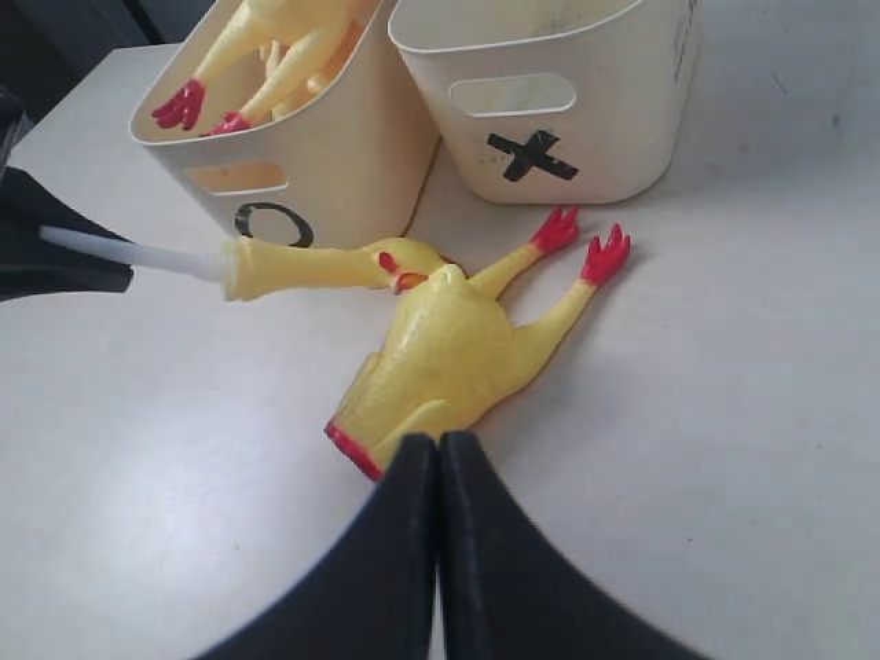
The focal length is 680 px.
Question: How far to go forward till I'm level with the yellow rubber chicken seen at 454,358 in centimeters?
Answer: 23.0

Question: Which way is the yellow rubber chicken seen at 454,358, left or right of the gripper jaws?
Answer: right

